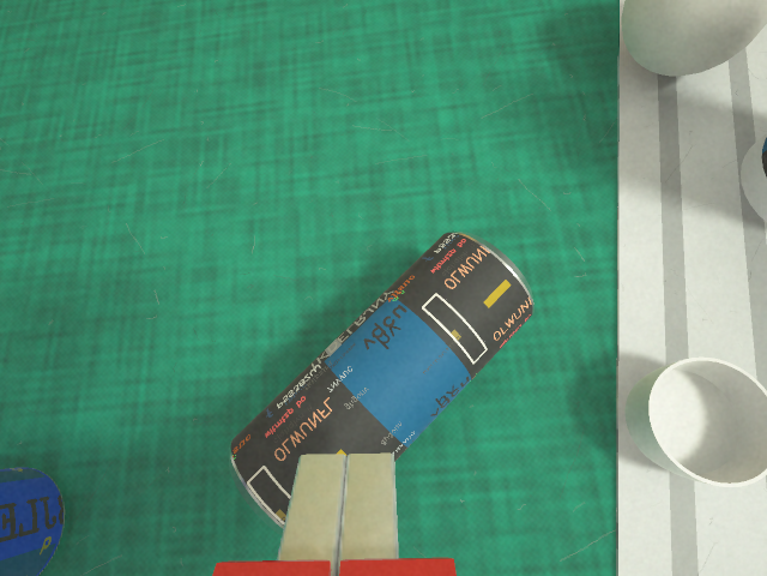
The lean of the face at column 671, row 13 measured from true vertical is 25 degrees.
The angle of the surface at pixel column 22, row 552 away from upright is 0 degrees.
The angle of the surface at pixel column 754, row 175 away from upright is 0 degrees.
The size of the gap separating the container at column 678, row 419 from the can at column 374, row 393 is 5.3 centimetres.
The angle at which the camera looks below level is 71 degrees.
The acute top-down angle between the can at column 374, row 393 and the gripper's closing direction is 44 degrees.
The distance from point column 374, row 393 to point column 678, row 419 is 13.6 centimetres.
